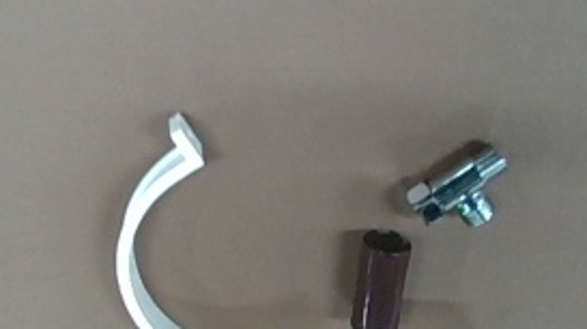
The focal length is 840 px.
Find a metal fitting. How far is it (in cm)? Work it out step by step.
Position in the image: (452, 192)
Edges: (426, 221), (505, 165)
Span in pixels = √((505 − 426)² + (221 − 165)²) = 97 px
Physical span ≈ 5.5 cm
Depth = focal length × physical span ÷ span in pixels = 840 × 5.5 ÷ 97 = 47.6 cm
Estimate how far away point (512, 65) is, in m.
0.471
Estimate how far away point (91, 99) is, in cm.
47.3
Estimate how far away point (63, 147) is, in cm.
48.3
